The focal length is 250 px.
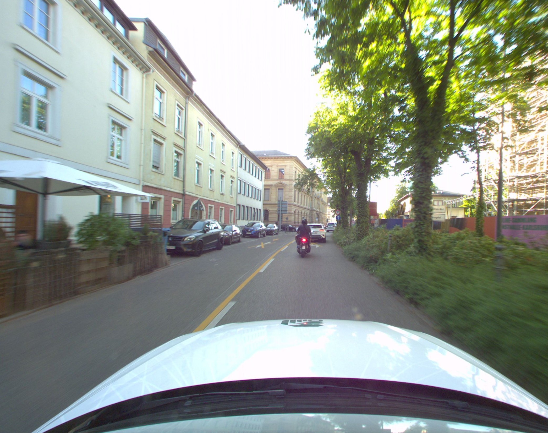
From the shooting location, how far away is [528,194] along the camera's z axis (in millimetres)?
21966

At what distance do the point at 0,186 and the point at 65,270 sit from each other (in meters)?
4.08

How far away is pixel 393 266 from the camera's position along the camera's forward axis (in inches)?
200

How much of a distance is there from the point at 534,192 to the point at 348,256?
79.3 feet

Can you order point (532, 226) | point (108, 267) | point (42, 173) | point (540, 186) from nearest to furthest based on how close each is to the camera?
point (42, 173)
point (108, 267)
point (532, 226)
point (540, 186)

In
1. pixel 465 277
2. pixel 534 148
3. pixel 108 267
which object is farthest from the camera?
pixel 534 148

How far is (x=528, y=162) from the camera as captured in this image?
20.3 metres

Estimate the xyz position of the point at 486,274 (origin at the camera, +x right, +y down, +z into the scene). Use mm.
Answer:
(2928, 787, 3214)

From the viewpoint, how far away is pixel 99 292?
5.97 m

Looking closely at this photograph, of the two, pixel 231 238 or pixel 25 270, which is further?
pixel 231 238

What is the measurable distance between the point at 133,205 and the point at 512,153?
2948 centimetres

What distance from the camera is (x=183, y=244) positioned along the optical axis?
11.4 m

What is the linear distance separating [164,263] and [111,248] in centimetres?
271

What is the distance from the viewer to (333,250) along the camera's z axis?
13387mm

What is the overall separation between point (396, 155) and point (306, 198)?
65.2 m

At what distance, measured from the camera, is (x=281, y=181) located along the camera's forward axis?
58303 mm

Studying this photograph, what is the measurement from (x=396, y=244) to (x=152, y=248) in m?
8.19

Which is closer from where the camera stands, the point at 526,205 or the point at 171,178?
the point at 171,178

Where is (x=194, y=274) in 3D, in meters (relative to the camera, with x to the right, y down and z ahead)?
(-2.35, 1.72, 7.87)

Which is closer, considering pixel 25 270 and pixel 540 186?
pixel 25 270

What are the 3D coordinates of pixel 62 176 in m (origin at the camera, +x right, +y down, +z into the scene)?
(-4.49, -0.83, 5.93)

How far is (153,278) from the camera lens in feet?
24.6

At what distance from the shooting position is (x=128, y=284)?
684cm
